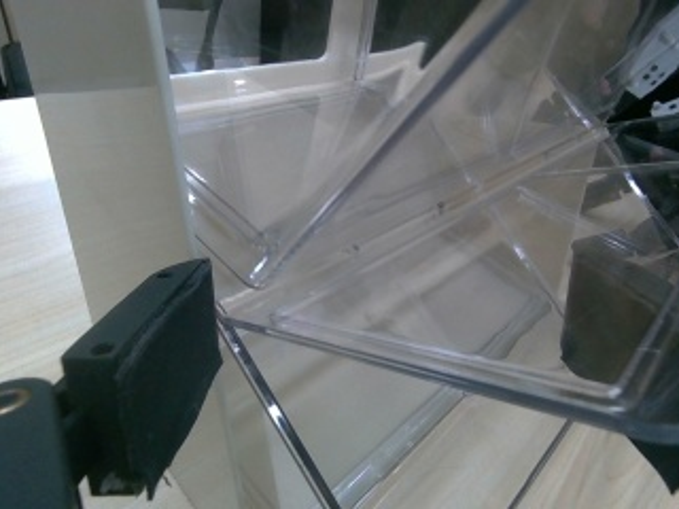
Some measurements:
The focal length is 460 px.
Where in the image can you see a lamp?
I can't find the lamp in this picture.
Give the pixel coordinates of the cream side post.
[107, 160]
